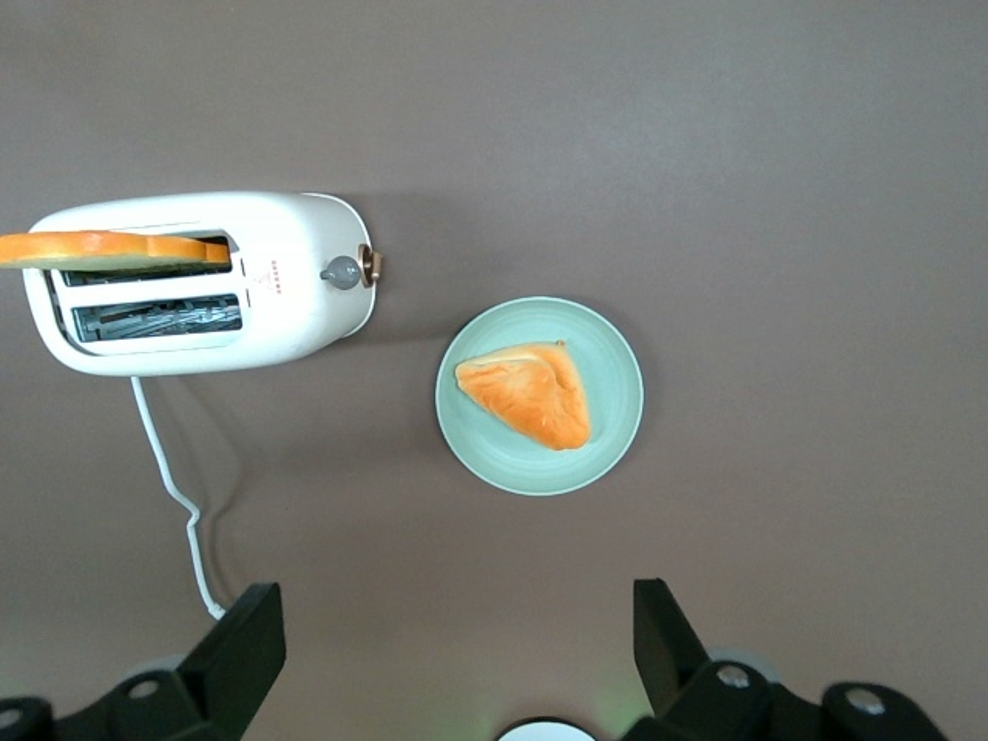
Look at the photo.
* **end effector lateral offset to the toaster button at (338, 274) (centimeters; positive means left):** +10.7
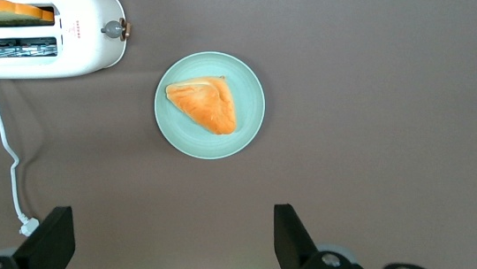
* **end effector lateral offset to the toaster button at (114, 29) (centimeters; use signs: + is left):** +10.8
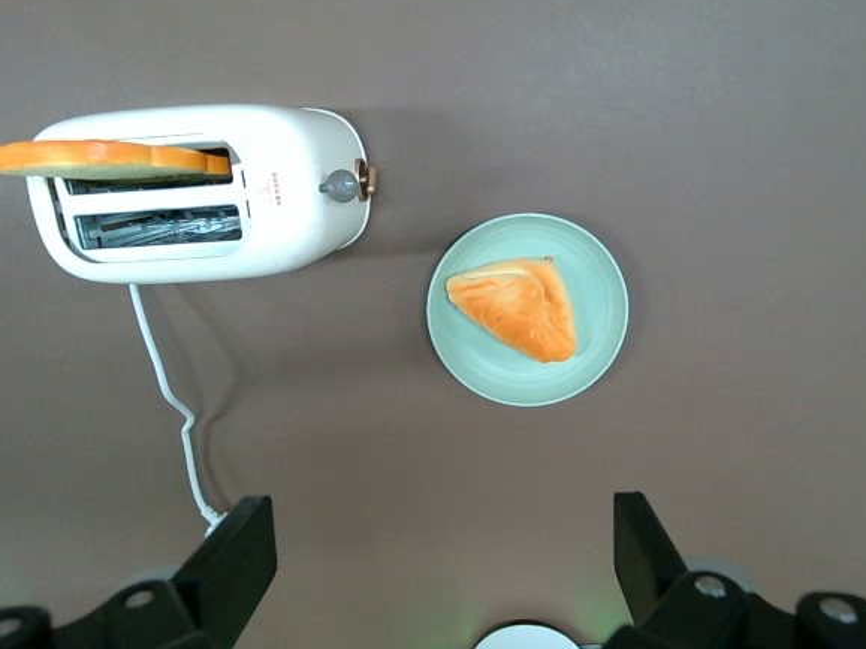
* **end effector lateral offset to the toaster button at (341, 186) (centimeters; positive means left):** +9.6
